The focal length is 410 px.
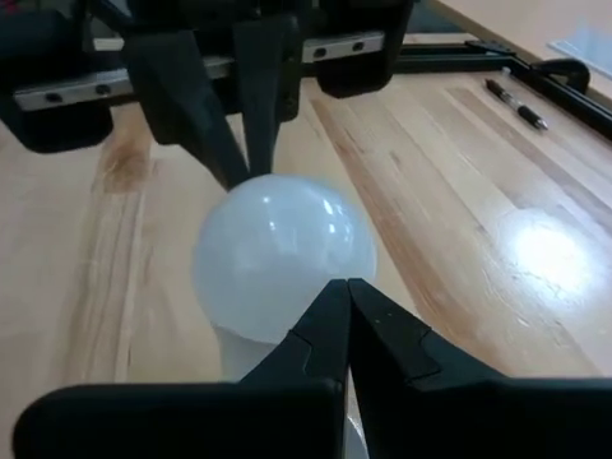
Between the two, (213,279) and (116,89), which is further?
(116,89)

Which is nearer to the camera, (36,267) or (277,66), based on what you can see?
(277,66)

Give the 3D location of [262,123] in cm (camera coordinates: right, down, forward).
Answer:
(-1.7, -4.2, 16.4)

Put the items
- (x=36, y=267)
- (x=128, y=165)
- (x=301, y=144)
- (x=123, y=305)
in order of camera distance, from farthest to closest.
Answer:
1. (x=301, y=144)
2. (x=128, y=165)
3. (x=36, y=267)
4. (x=123, y=305)

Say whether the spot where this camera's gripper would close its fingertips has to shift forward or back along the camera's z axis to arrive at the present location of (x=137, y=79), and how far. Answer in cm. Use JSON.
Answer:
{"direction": "forward", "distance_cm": 5.9}

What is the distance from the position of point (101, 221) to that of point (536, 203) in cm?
37.6

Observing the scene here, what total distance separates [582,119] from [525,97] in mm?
78

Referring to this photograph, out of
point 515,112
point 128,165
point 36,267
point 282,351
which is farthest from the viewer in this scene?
point 515,112

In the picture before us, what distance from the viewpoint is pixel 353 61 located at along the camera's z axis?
22.1 centimetres

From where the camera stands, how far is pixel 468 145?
17.54 inches

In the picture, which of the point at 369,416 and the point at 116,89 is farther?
the point at 116,89

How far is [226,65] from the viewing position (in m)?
0.189

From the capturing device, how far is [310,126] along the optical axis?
0.461 metres

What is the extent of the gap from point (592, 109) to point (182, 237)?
50.6cm

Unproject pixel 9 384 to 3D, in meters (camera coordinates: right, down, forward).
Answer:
(-0.162, 0.085, 0.231)

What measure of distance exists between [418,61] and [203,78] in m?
0.506

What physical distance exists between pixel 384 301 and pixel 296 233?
0.144 ft

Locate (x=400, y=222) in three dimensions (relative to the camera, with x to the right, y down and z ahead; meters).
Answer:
(0.079, -0.006, 0.344)

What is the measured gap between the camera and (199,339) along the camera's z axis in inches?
10.04

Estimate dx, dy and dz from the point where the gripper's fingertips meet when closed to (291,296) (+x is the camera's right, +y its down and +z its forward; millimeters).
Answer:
(-18, 2, 14)

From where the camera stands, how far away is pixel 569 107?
1.715 ft

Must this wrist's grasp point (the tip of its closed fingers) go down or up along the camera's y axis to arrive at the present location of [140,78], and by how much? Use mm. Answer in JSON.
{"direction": "up", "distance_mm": 78}

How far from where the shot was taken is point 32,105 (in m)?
0.178

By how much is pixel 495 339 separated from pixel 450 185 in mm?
170

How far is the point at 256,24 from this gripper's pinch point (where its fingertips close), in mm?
120

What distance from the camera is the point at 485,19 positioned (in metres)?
0.826

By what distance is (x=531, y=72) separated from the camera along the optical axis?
0.583 meters
